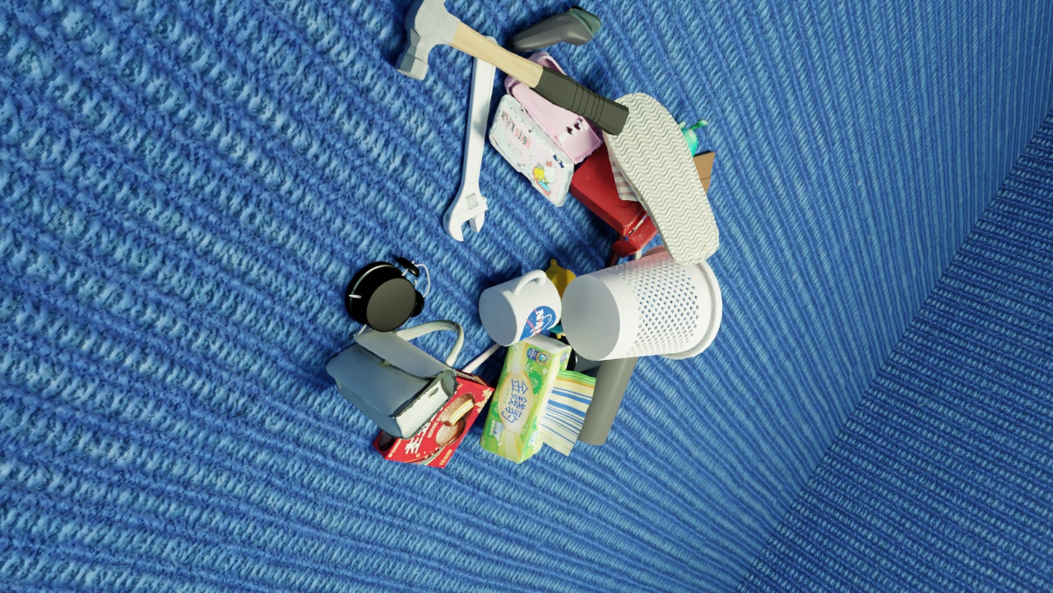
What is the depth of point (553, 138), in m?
1.026
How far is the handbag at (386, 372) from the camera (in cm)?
99.4
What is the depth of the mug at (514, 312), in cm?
114.0
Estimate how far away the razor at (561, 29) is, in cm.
100.3
